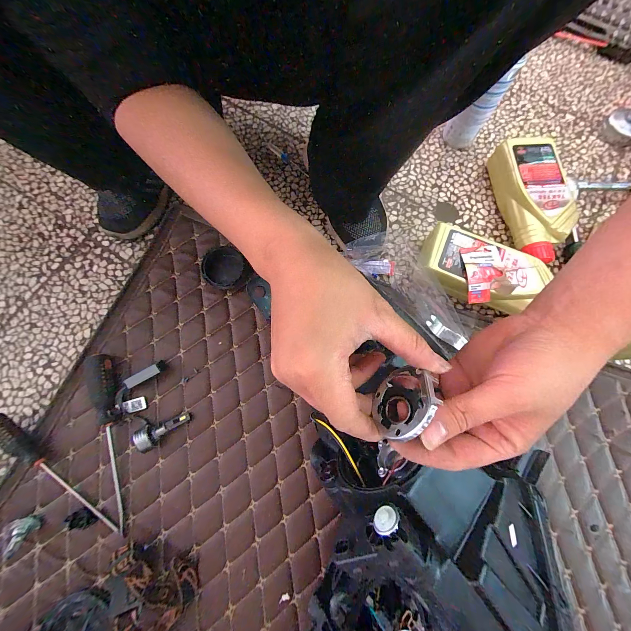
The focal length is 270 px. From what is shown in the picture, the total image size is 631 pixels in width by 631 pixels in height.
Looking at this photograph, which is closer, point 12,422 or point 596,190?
point 12,422

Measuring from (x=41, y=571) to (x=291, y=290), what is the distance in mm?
531

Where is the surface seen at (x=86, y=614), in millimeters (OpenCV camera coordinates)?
(-286, 374, 340)

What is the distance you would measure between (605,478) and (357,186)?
1.967ft

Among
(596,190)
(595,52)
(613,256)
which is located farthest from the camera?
(595,52)

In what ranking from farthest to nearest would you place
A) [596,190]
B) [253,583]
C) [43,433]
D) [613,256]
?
[596,190] > [43,433] > [253,583] > [613,256]

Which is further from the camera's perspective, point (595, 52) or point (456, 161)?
point (595, 52)

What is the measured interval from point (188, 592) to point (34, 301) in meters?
0.51

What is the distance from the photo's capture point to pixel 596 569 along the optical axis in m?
0.38

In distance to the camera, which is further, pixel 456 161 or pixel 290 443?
pixel 456 161

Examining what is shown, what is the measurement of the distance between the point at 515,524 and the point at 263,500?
304 millimetres

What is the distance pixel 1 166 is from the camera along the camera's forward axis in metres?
0.54

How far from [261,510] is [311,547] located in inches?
3.38

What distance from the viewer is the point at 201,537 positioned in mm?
376

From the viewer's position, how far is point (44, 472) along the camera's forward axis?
0.39 meters

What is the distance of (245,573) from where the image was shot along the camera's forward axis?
14.29 inches

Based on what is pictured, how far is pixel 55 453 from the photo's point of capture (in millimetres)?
388

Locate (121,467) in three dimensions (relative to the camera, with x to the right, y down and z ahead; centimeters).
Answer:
(-27.8, 21.8, 38.9)

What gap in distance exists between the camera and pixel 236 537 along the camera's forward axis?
1.238ft

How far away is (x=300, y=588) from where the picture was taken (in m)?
0.36

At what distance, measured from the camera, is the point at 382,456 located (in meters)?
0.31

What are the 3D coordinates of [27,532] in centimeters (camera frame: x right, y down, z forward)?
(-38.4, 28.9, 36.2)

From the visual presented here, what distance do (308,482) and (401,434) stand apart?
0.29 meters
